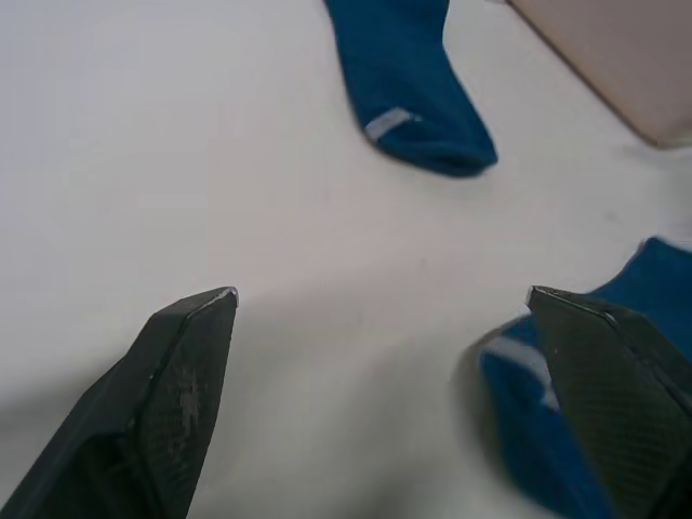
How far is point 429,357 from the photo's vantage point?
0.156 metres

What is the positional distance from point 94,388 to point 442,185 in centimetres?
18.6

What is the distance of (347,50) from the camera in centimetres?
23.6

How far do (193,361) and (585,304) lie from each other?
74mm

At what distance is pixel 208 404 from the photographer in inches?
3.14

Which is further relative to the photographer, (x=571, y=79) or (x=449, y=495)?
(x=571, y=79)

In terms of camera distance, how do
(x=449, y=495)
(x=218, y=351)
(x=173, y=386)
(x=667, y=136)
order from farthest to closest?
(x=667, y=136), (x=449, y=495), (x=218, y=351), (x=173, y=386)

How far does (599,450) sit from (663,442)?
0.61 inches

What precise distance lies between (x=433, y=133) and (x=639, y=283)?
130 mm

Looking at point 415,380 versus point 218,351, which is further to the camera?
point 415,380

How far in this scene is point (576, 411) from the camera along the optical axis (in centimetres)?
8.1

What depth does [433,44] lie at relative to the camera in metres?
0.263

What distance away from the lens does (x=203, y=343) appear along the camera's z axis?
0.077 m

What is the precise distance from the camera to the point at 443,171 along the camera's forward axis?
0.222 meters

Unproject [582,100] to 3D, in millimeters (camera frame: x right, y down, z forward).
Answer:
(194, -130, 346)

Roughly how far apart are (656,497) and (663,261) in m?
0.211

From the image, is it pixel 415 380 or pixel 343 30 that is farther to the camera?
pixel 343 30

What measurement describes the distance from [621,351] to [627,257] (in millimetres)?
203

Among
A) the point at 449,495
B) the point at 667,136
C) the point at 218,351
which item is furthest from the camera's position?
the point at 667,136

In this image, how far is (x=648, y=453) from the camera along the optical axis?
0.205ft

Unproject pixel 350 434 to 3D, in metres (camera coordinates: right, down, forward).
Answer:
(0.002, 0.055, 0.132)

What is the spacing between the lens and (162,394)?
2.49 inches

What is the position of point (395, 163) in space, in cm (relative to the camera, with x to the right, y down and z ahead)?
(2.4, -4.7, 21.3)
